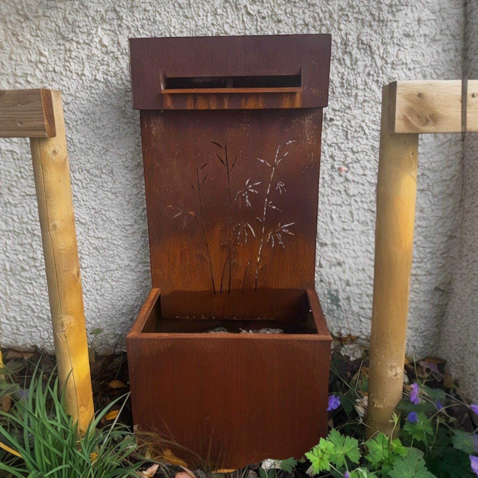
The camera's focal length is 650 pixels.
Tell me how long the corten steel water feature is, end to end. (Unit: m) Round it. I make the corten steel water feature about 1.1 m.
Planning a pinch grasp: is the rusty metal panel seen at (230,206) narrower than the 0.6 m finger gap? Yes
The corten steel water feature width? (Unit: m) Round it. roughly 0.4 m
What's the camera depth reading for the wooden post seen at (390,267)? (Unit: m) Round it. Its depth is about 1.4 m.
